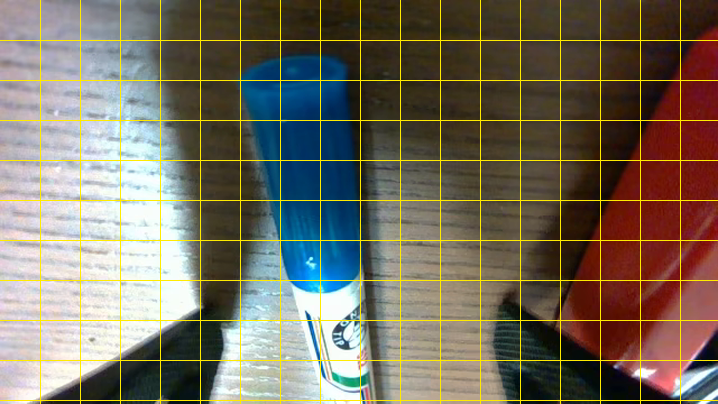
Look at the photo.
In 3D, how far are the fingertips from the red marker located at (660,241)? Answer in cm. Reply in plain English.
The red marker located at (660,241) lies roughly 6.8 cm from the fingertips.

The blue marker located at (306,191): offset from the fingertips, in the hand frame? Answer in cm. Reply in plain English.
The arm brings its fingertips to the blue marker located at (306,191) by translating the gripper 0.7 cm to the left, 5.0 cm up and 2.2 cm back.

